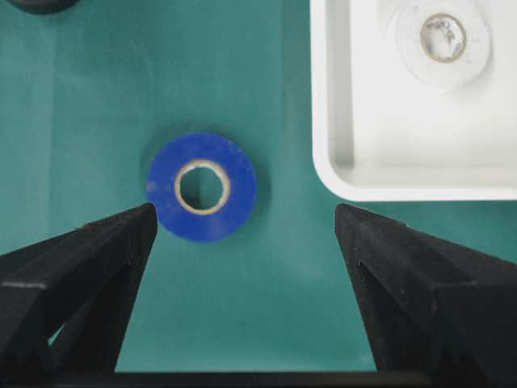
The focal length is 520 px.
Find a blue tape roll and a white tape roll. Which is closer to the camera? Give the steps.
Blue tape roll: at (196, 149), depth ~ 35.6 cm
White tape roll: at (442, 34), depth ~ 39.7 cm
Compare the depths: 35.6 < 39.7
Closer to the camera: blue tape roll
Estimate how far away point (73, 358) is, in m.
0.116
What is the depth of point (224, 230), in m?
0.356
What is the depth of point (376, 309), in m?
0.126
